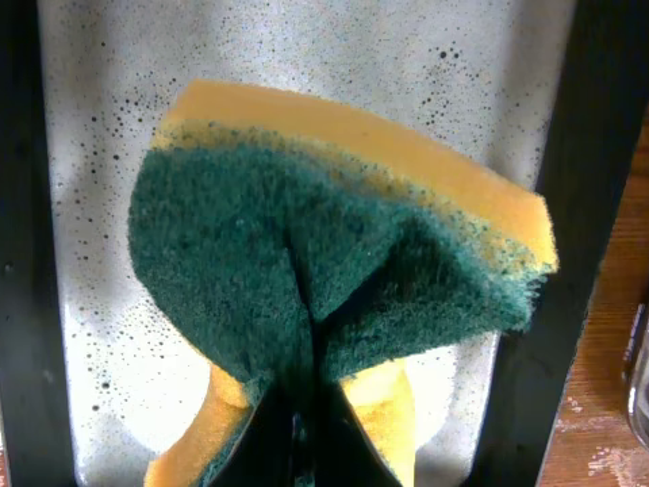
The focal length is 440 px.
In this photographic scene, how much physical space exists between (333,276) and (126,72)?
0.106 metres

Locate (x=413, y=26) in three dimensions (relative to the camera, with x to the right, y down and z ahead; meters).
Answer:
(0.030, -0.074, 0.149)

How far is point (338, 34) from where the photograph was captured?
147 mm

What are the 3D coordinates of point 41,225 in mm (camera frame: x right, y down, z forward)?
(-97, -6, 145)

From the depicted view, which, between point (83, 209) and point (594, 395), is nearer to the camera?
point (83, 209)

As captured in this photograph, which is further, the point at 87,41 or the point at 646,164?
the point at 646,164

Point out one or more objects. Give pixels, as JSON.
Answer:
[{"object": "folded green-and-yellow sponge", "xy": [321, 257]}]

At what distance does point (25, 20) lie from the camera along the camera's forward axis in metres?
0.129

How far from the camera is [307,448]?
77 mm

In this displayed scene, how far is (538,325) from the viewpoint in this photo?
17.1 cm

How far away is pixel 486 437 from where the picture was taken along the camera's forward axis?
0.637 feet

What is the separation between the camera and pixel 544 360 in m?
0.169

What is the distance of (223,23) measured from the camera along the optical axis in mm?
141

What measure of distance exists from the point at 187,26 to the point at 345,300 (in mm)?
108

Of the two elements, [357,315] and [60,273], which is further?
[60,273]

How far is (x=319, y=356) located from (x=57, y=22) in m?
0.132

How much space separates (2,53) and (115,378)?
4.64 inches

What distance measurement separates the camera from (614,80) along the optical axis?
0.477 ft
